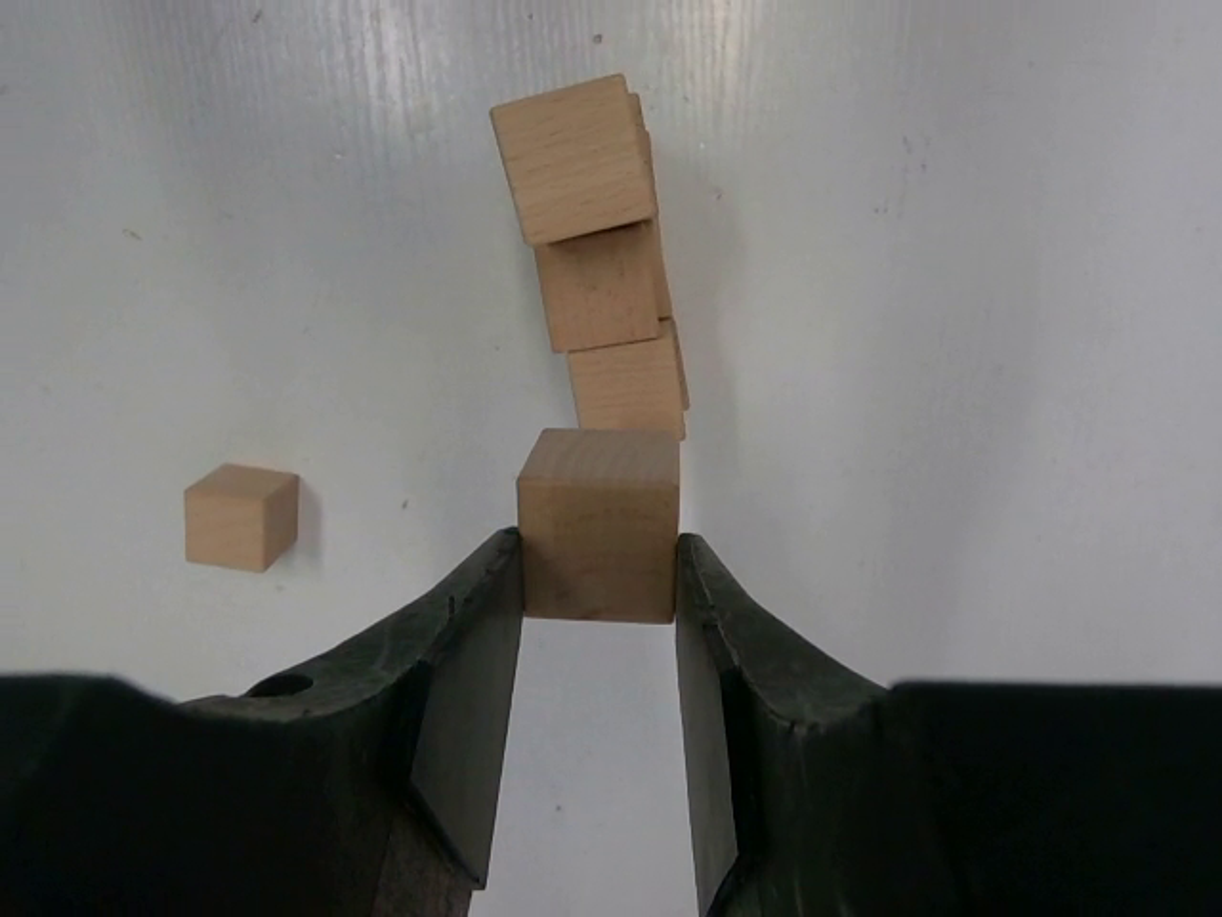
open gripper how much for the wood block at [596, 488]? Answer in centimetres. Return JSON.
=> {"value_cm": 3.0}
